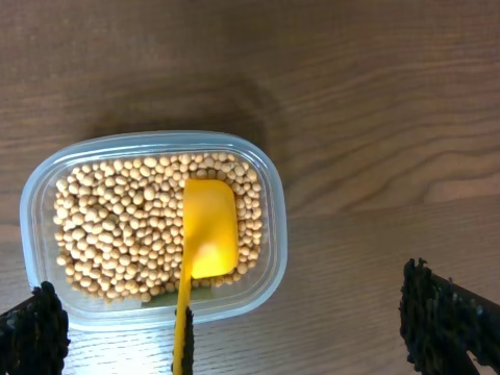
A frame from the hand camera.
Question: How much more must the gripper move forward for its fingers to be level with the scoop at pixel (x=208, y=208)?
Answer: 11.5 centimetres

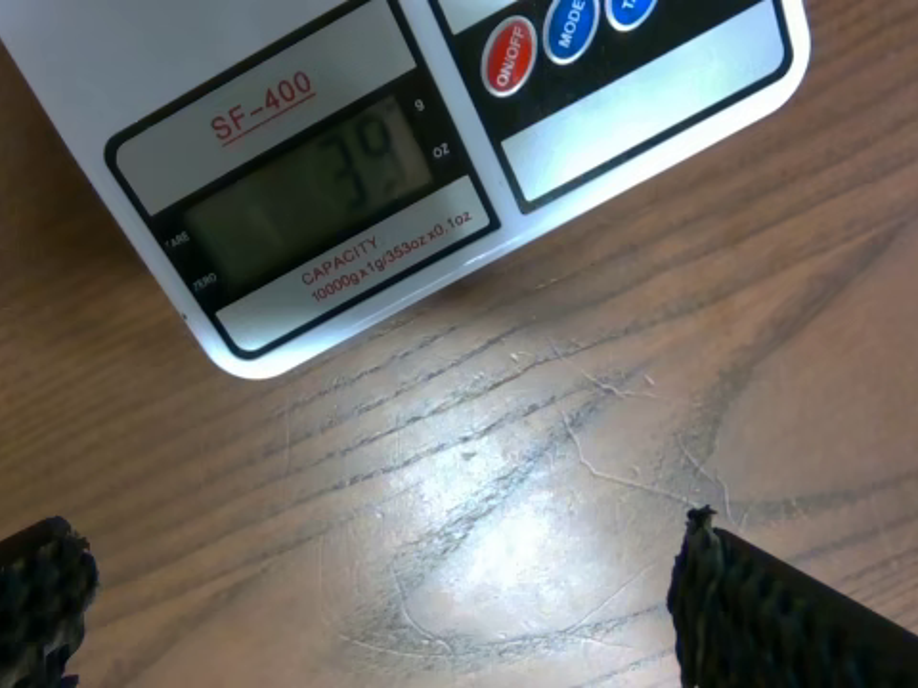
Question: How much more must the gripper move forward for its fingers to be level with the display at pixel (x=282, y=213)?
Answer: 6.4 centimetres

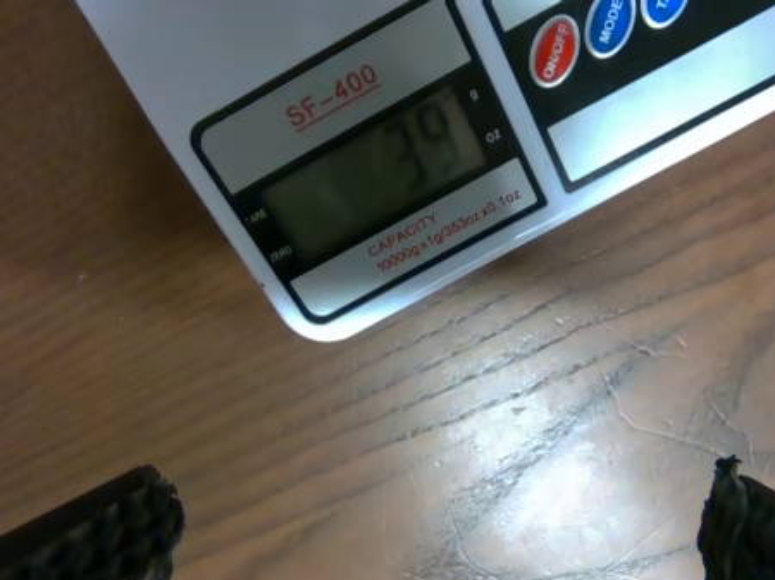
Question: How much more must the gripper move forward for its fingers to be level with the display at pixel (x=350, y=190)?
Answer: 6.4 centimetres

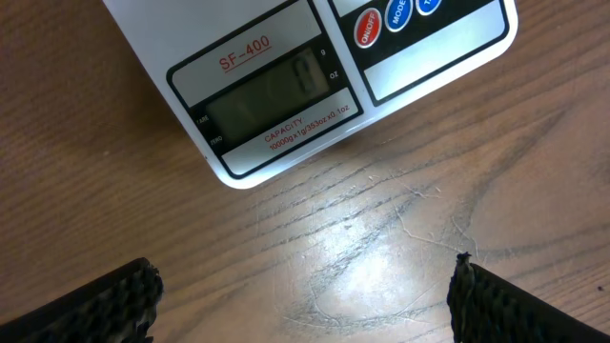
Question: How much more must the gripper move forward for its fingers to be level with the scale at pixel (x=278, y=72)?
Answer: 6.6 centimetres

